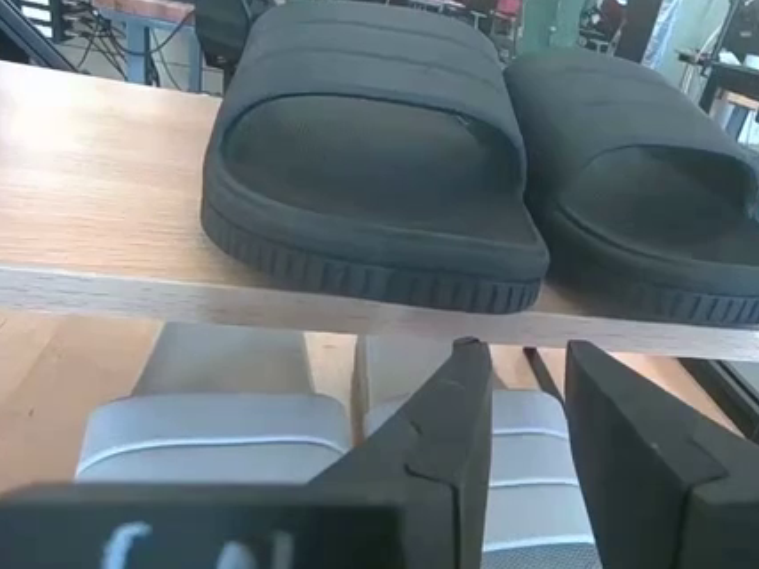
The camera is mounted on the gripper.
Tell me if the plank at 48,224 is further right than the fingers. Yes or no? no
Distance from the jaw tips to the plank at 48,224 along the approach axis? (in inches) about 1.9 in
